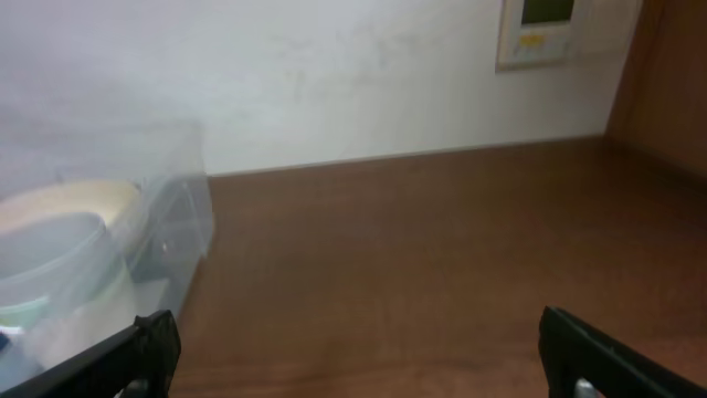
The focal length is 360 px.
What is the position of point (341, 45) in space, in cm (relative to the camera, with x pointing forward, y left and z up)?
(54.0, 1.3, 22.9)

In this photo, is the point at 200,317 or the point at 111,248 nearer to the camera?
the point at 111,248

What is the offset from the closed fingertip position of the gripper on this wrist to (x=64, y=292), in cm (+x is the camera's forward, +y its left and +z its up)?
(7.5, 13.6, -1.0)

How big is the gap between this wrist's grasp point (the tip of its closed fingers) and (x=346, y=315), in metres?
0.237

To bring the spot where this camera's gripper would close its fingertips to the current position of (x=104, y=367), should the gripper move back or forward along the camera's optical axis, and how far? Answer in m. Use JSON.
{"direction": "back", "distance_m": 0.027}

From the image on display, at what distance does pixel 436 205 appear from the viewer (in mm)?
480

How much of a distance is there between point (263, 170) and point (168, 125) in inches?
6.45

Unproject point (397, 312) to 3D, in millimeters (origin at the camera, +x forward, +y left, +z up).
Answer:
(320, -42, -103)

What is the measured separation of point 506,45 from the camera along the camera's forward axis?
1.827ft

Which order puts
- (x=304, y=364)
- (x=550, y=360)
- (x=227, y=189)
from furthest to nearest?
1. (x=227, y=189)
2. (x=304, y=364)
3. (x=550, y=360)

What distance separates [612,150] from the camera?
592 millimetres

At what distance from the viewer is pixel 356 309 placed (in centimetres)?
32.8

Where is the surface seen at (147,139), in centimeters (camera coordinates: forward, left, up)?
(41.9, 23.9, 6.8)

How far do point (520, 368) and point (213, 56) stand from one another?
1.767ft

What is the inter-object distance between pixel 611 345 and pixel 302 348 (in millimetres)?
257

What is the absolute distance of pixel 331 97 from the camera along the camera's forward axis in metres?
0.577

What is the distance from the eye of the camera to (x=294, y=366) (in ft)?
0.914

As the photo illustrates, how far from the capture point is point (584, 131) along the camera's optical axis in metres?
0.654

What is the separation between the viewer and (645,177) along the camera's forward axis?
0.504 m

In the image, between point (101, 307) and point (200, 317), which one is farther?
point (200, 317)

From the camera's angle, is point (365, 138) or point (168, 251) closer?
point (168, 251)

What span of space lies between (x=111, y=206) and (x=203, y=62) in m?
0.256

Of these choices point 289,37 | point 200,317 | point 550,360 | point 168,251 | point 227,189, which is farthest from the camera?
point 227,189

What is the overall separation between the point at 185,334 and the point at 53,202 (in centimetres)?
23.3

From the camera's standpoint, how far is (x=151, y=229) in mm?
267

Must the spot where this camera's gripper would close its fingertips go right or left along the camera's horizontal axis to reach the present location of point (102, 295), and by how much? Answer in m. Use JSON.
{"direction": "left", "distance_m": 0.137}

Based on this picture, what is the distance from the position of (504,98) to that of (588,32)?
0.506 feet
